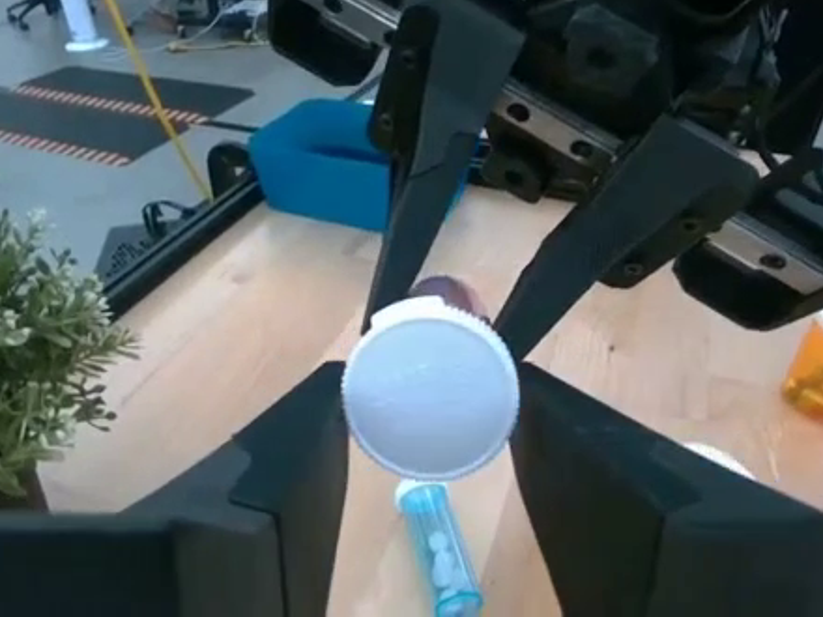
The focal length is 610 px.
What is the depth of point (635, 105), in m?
0.155
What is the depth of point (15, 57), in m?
3.921
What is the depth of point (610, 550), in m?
0.069
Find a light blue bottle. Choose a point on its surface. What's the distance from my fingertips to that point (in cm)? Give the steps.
Where the fingertips would meet: pixel (431, 391), depth ≈ 11.0 cm
Light blue bottle: pixel (438, 552), depth ≈ 27.2 cm
Forward = object depth - fingertip depth = 27.2 - 11.0 = 16.2 cm
Right of the fingertips ≈ 1.9 cm
Down from the fingertips ≈ 10.1 cm
Total distance = sqrt(forward^2 + right^2 + down^2) = sqrt(16.2^2 + 1.9^2 + 10.1^2) = 19.2 cm
